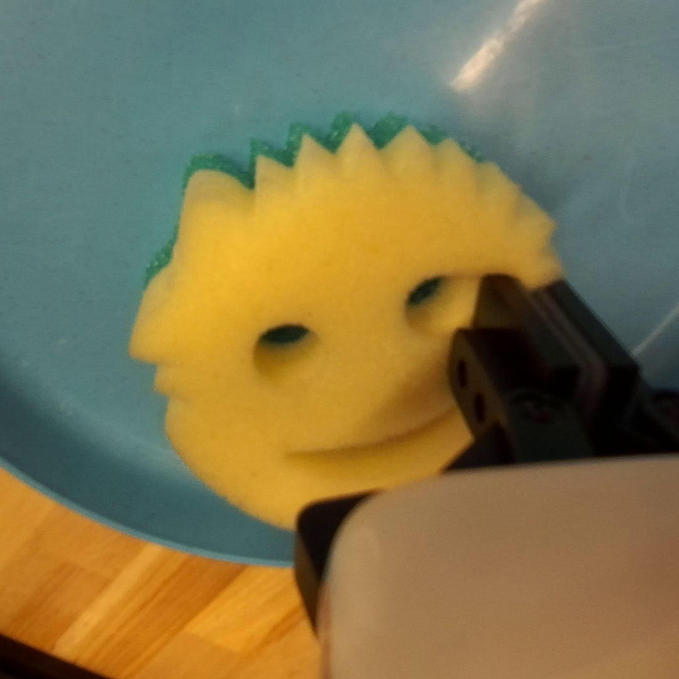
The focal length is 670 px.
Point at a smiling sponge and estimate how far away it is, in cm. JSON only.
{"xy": [320, 267], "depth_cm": 14.3}
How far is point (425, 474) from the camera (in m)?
0.17
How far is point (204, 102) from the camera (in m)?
0.16
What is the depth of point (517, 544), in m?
0.07
